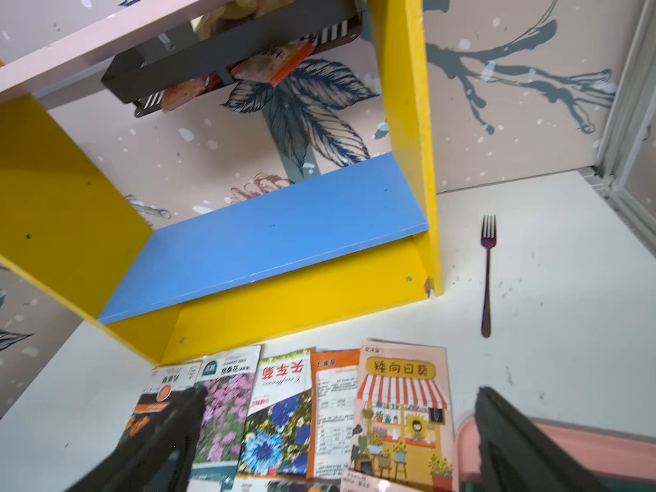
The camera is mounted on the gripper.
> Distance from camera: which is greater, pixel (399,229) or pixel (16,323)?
Pixel (16,323).
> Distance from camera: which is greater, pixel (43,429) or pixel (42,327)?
Pixel (42,327).
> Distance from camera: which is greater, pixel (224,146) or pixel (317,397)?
Pixel (224,146).
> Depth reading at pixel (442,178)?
62.0 centimetres.
